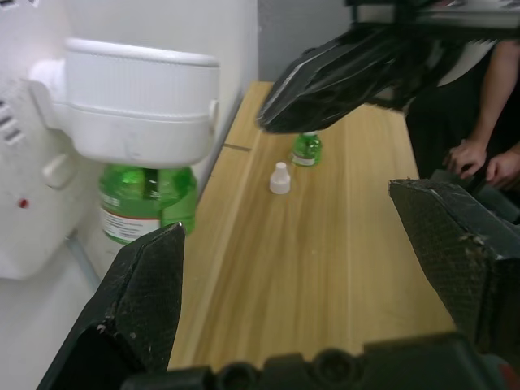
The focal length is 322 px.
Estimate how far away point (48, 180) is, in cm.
14.1
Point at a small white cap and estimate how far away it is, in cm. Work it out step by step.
Position in the image: (279, 178)
Endpoints: (279, 162), (279, 194)
Size in pixels = 194 - 162 = 32 px
True size ≈ 4.2 cm
Depth = focal length * true size / size in pixels = 322 * 4.2 / 32 = 42.3 cm
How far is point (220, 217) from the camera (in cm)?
37.8
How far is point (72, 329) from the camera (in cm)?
6.2
